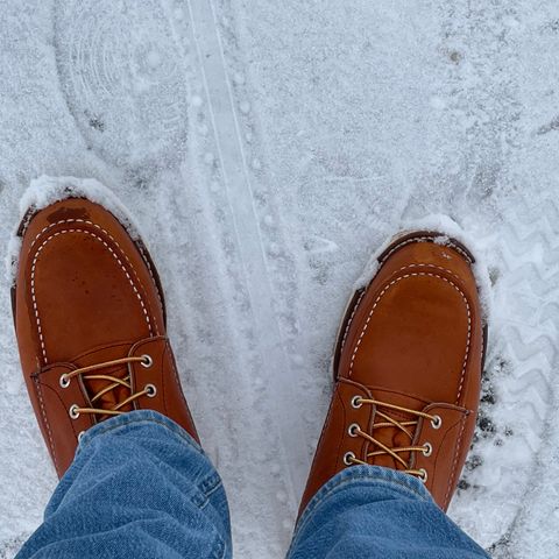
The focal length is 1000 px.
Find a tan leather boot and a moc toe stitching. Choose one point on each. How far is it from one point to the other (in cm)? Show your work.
Tan leather boot: pixel (408, 369), depth ≈ 70.6 cm
Moc toe stitching: pixel (115, 257), depth ≈ 71.1 cm
Gap across the image ≈ 22.2 cm
Depth gap = 71.1 - 70.6 = 0.5 cm
Total distance = √(gap across the image² + depth gap²) = √(22.2² + 0.5²) = 22.2 cm
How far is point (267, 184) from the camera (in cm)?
72.6
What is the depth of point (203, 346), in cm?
74.7
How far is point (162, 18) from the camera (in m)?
0.71
